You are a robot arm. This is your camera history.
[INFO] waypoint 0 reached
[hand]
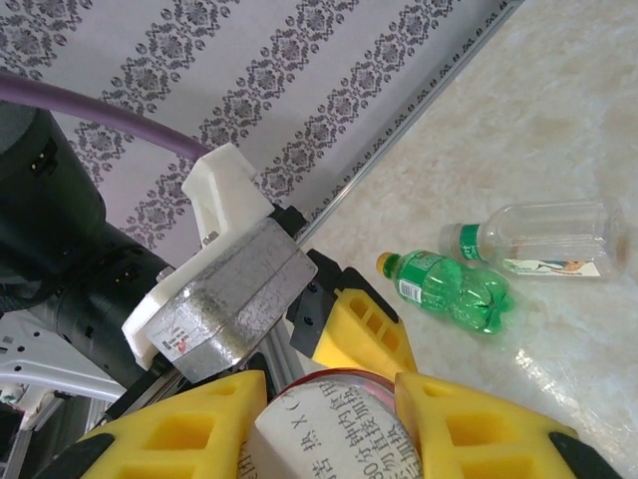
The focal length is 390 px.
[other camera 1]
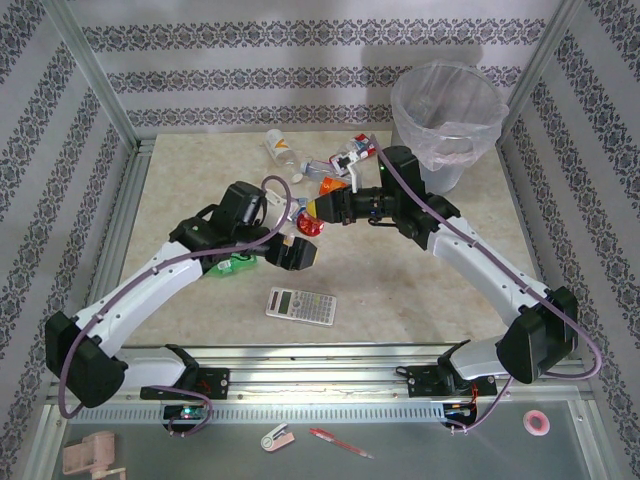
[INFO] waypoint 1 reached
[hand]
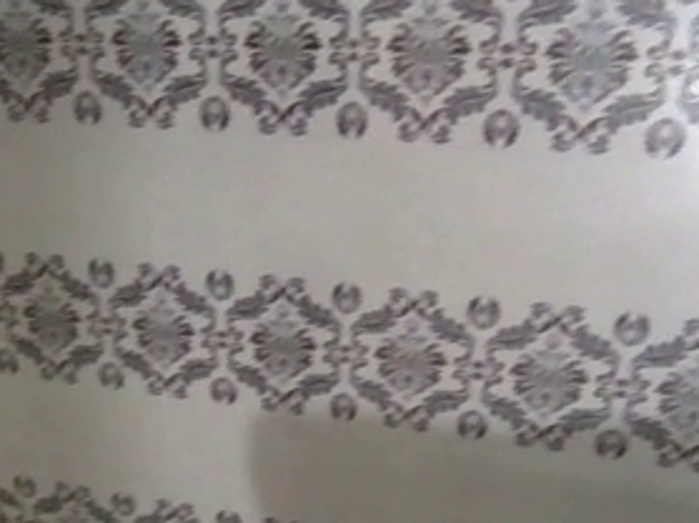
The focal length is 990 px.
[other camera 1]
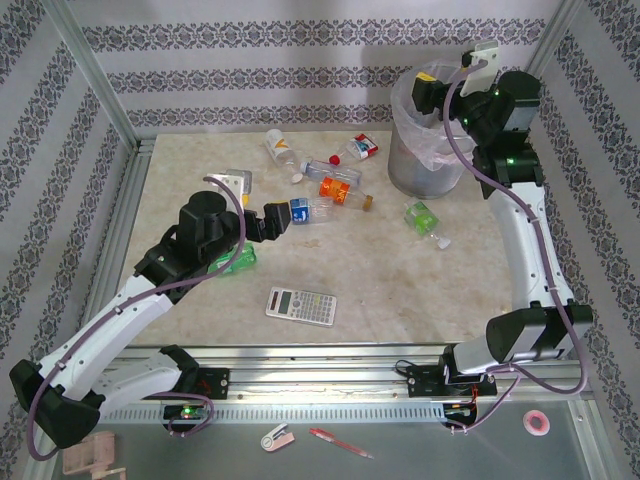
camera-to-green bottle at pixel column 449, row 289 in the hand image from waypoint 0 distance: 37.9 cm
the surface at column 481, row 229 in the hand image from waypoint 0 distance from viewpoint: 39.0 cm
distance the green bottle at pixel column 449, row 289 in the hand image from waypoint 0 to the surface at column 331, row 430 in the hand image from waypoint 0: 33.2 cm
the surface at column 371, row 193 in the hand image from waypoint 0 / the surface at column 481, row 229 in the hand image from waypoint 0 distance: 26.0 cm
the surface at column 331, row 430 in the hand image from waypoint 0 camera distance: 7.0 cm
